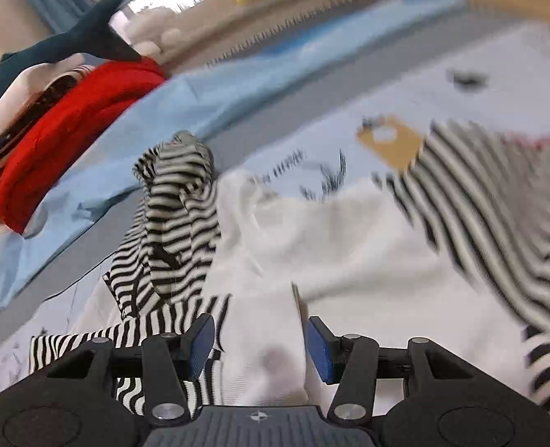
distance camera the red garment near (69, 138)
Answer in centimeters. 57.7
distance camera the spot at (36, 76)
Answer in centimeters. 58.1
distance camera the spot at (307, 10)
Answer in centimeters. 99.6
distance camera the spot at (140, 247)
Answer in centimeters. 36.0
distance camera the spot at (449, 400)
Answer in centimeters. 5.2
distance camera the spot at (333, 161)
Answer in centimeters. 34.9
